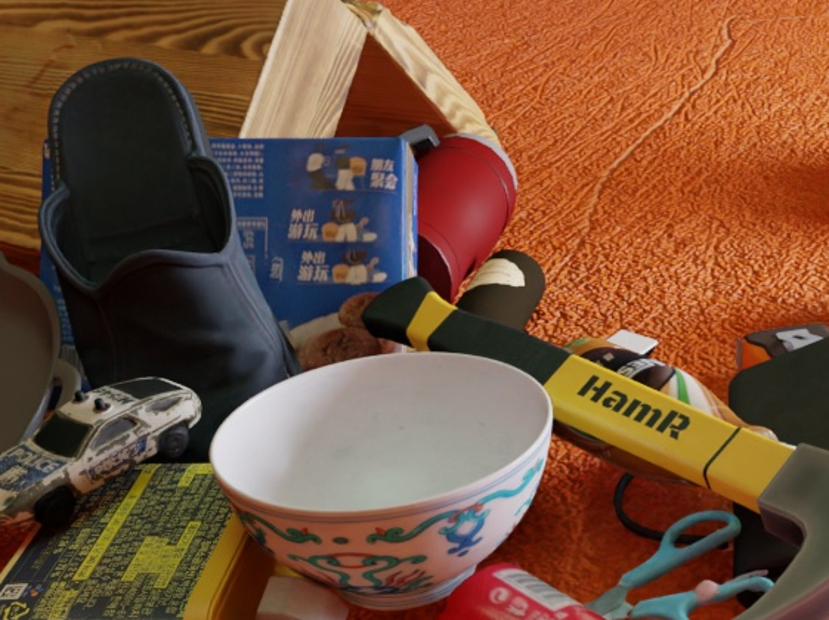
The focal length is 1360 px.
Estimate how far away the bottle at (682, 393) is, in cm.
68.1
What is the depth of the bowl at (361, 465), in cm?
58.9
